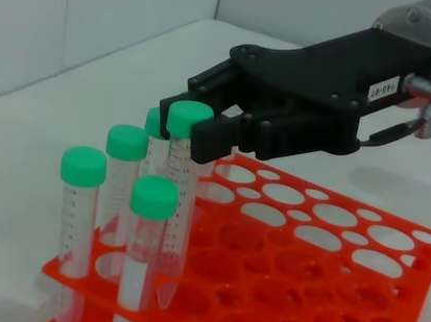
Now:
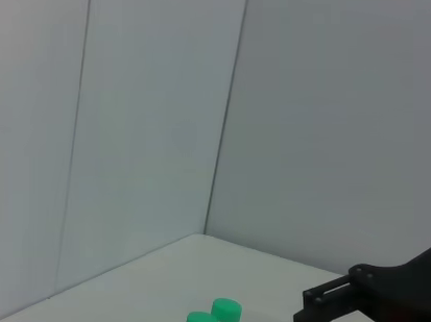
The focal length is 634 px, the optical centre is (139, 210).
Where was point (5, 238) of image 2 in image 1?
[5, 7]
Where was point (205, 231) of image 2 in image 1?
[215, 16]
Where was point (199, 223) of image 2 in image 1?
[209, 6]
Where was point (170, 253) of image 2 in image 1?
[178, 37]
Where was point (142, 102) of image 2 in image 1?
out of view
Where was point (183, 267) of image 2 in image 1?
[191, 51]
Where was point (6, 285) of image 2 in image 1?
[9, 60]
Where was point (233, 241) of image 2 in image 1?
[243, 26]
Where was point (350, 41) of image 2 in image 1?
out of view
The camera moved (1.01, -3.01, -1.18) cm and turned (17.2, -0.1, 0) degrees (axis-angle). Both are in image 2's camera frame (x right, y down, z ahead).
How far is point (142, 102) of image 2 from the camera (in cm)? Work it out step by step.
Match in image 1: out of view, so can't triangulate
Estimated depth ≈ 75.4 cm
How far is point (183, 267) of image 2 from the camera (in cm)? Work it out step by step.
Match in image 1: (191, 51)
Lens distortion: small
Corrected for the turn = (191, 51) rotated by (-17.2, 0.1, 0) degrees = (191, 245)
Disparity in y = 245 − 267 = -22 px
Pixels from centre = 245 − 210 = 35 px
Depth = (focal length × move down − pixels from centre × move ahead) / disparity = (634 × (-3.01) − 35 × (-1.18)) / (-22) = (-1908.34 − (-41.3)) / (-22) = -1867.04 / (-22) = 84.9 cm
